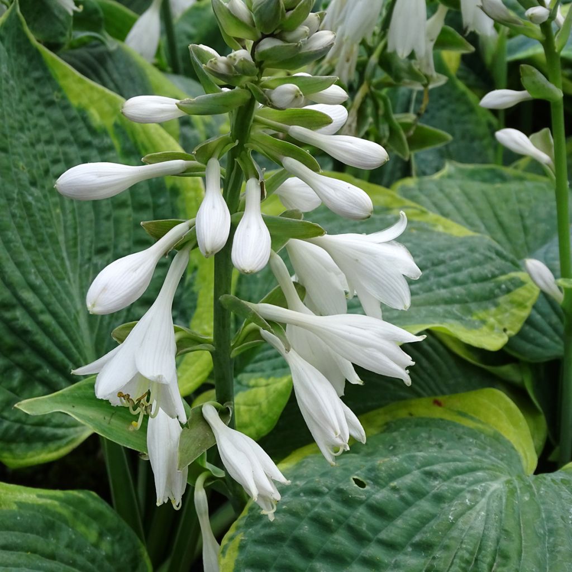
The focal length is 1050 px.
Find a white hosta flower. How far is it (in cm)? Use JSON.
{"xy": [353, 338], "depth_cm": 31.3}
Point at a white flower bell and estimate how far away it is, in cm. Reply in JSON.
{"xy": [111, 179], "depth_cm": 31.8}
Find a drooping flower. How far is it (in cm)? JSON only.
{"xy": [146, 353], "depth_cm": 30.3}
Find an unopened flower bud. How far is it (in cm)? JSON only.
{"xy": [252, 234], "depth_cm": 29.9}
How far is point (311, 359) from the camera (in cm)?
33.1
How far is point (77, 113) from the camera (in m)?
0.449
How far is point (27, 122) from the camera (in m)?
0.428
